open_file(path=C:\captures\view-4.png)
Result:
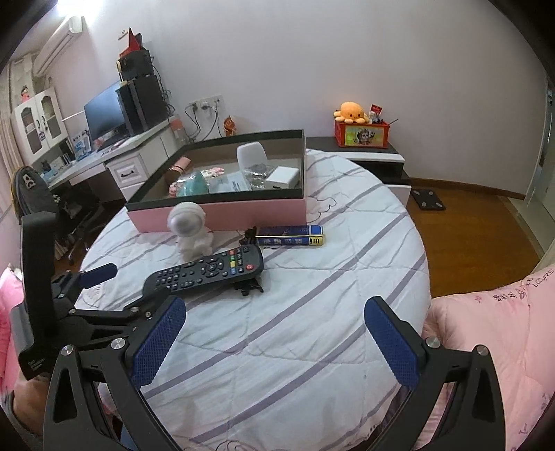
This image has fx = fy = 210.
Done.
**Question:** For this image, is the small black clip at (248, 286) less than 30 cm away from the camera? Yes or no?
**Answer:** Yes.

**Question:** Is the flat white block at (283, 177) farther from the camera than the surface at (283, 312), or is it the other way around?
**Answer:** The flat white block at (283, 177).

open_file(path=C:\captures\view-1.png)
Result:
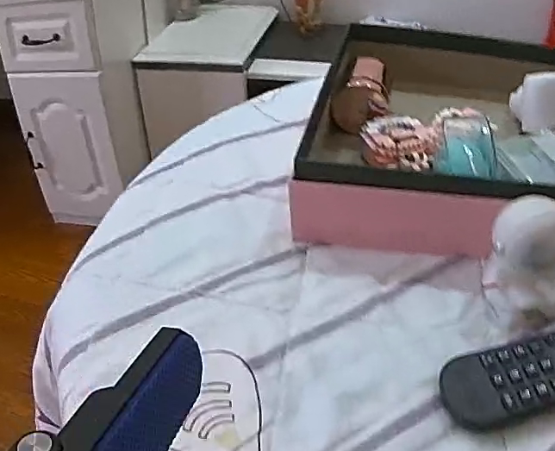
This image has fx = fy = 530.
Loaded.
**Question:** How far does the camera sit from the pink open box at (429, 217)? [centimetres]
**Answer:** ~30.1 cm.

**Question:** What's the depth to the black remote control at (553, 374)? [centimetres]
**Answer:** ~22.7 cm.

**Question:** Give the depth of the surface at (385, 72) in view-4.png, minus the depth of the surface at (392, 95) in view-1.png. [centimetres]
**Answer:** 47.7 cm.

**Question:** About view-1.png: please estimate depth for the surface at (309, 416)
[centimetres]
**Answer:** ~23.9 cm.

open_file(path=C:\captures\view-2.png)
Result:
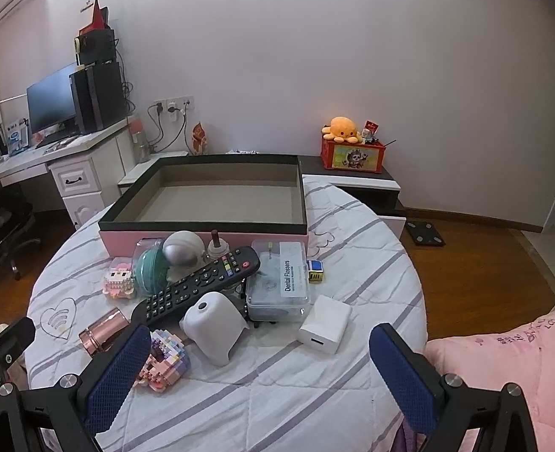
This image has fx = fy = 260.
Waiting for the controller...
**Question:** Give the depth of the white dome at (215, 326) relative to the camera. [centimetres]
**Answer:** ~20.4 cm.

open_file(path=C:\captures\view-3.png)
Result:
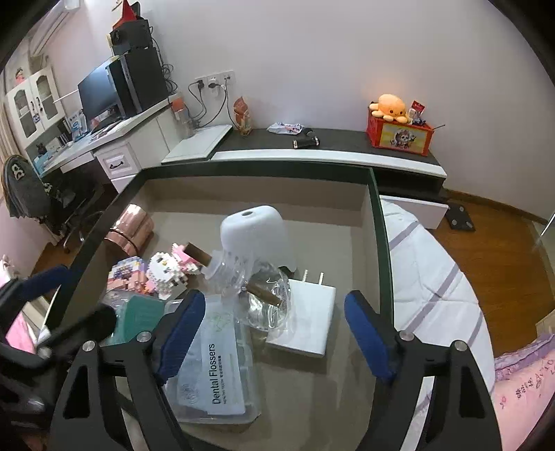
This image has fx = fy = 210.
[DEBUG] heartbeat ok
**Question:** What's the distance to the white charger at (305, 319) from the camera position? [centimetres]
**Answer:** ~13.3 cm.

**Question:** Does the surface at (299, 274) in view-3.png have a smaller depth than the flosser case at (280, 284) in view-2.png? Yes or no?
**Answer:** Yes.

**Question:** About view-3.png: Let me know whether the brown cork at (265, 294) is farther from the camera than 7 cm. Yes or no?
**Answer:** Yes.

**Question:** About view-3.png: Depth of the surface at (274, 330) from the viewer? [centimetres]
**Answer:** ~13.1 cm.

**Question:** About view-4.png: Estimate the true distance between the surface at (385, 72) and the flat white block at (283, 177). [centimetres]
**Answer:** ~136.9 cm.

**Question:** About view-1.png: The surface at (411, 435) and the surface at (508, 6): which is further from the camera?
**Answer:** The surface at (508, 6).

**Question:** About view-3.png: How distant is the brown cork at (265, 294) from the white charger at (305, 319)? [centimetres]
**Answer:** ~3.2 cm.

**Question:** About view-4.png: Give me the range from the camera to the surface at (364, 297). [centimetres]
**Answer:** ~18.9 cm.

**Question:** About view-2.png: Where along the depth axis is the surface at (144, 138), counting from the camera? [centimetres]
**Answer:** ~135.5 cm.

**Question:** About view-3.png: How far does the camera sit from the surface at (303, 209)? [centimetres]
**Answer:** ~22.6 cm.

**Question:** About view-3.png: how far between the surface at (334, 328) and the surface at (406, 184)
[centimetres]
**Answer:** ~99.9 cm.

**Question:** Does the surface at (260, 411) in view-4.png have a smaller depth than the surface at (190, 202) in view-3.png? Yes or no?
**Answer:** Yes.

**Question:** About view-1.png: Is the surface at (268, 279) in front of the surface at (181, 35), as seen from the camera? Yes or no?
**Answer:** Yes.

